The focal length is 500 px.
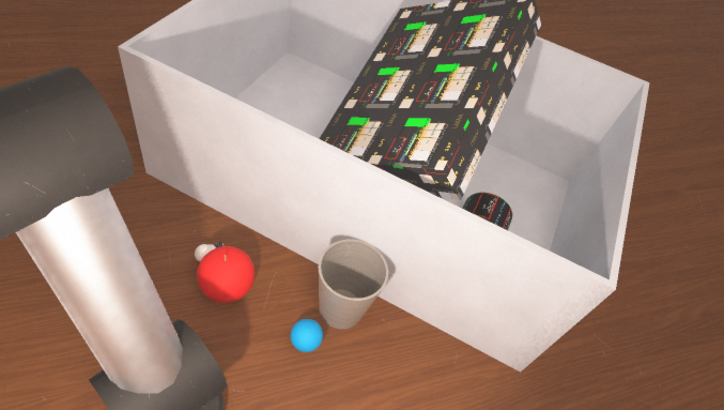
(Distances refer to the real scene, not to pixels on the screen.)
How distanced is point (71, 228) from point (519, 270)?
1.363 feet

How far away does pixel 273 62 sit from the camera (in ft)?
3.138

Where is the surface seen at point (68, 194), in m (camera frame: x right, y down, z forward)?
(-0.185, -0.007, 0.316)

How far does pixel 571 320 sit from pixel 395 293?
0.219 metres

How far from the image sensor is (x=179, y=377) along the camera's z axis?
0.444m

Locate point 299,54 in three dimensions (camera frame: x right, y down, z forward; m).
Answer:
(-0.121, -0.294, 0.984)

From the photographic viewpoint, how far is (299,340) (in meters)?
0.599

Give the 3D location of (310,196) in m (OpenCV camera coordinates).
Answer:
(-0.062, -0.010, 0.610)

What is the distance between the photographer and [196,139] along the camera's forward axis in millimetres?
638

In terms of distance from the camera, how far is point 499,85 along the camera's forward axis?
1.973ft

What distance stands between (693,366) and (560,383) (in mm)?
212

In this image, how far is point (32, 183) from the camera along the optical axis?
0.963ft

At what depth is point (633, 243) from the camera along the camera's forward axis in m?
0.842

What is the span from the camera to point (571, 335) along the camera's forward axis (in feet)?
2.329

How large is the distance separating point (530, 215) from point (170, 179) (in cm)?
57.0

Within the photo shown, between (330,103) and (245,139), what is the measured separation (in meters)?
0.355

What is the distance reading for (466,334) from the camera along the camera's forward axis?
659 millimetres
